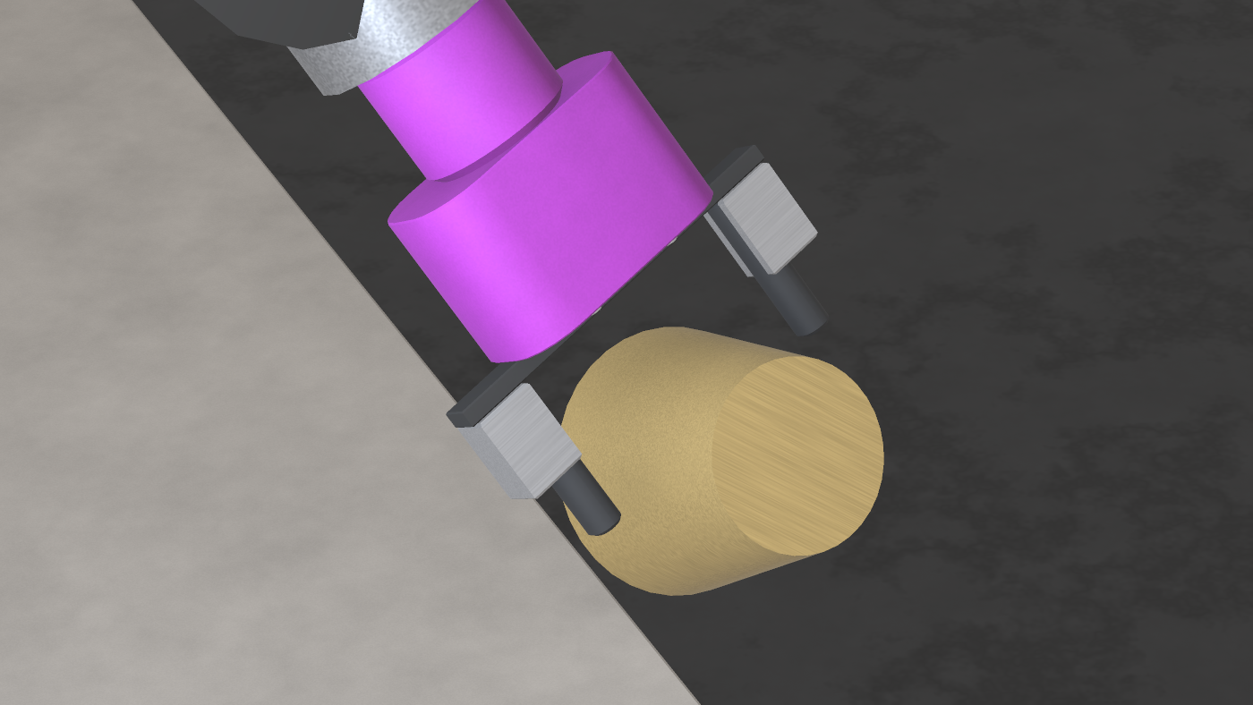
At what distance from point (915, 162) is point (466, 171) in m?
2.401

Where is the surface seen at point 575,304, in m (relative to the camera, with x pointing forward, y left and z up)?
(1.095, 0.015, 0.014)

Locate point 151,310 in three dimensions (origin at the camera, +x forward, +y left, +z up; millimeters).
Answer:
(1878, 243, 21)

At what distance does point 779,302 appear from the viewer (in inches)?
45.49

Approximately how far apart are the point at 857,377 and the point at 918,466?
14.6cm

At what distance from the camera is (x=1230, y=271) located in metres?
3.279

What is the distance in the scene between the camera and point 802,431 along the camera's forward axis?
1114mm

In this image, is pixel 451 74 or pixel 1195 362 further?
pixel 1195 362

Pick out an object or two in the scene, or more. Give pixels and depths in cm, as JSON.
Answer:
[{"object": "cup", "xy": [720, 457], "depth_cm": 110.1}]

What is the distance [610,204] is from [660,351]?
68 millimetres

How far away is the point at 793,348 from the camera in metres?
3.210

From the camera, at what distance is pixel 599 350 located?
3.224 m

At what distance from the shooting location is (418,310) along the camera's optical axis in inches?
129.69

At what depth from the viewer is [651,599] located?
9.554 ft

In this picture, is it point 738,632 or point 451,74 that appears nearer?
point 451,74

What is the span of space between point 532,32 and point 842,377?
263.6cm

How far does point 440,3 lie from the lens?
1.068 metres

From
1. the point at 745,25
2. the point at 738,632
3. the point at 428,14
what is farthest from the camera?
the point at 745,25
